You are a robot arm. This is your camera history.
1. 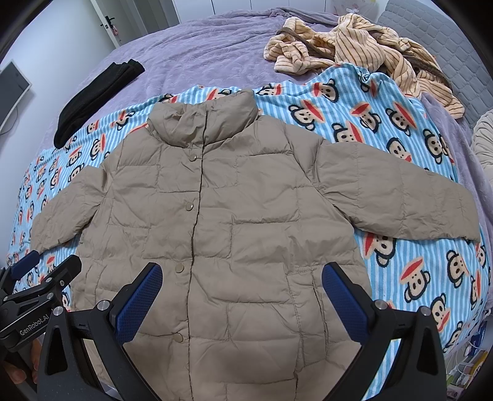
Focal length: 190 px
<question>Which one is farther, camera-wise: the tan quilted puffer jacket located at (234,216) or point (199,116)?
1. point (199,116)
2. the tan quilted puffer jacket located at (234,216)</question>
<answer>1</answer>
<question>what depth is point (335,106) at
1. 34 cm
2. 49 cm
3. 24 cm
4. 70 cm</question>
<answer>1</answer>
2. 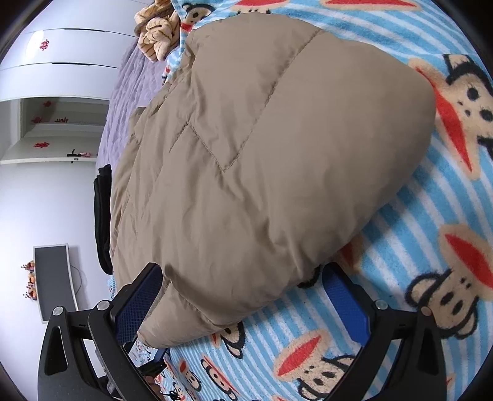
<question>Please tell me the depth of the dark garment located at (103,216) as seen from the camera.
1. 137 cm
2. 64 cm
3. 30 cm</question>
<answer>2</answer>
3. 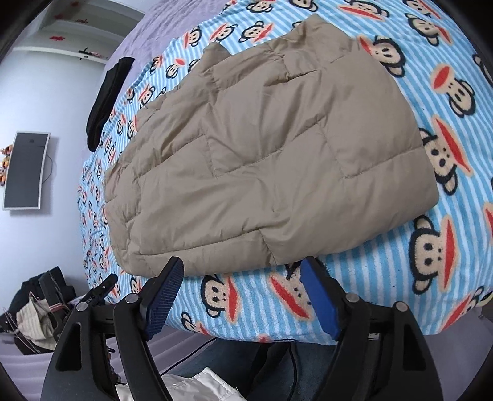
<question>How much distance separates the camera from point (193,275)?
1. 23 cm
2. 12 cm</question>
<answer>1</answer>
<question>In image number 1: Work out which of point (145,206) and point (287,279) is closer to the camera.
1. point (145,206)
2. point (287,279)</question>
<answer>2</answer>
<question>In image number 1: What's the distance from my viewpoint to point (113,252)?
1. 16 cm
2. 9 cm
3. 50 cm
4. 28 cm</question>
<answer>4</answer>
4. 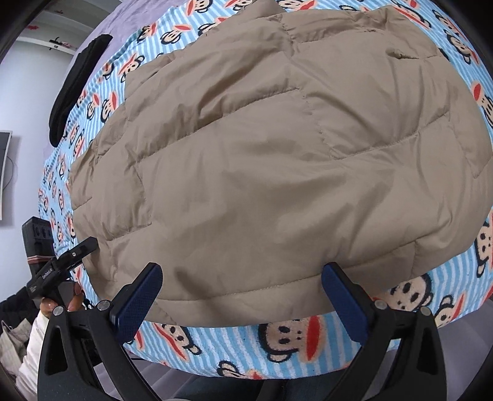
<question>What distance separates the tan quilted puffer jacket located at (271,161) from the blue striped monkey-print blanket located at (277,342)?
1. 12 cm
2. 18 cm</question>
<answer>2</answer>
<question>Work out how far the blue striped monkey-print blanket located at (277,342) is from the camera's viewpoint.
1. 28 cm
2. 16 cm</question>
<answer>2</answer>
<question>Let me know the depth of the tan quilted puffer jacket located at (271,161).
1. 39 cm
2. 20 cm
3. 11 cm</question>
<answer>3</answer>
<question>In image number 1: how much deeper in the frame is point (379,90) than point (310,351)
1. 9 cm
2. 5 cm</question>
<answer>1</answer>
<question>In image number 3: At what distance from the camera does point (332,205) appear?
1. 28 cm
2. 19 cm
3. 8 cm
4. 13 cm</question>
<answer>4</answer>
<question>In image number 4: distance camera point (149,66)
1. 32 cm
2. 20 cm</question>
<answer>2</answer>
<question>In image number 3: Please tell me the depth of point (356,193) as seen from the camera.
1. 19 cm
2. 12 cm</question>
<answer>2</answer>
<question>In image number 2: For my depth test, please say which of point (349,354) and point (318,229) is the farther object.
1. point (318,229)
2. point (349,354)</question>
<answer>2</answer>
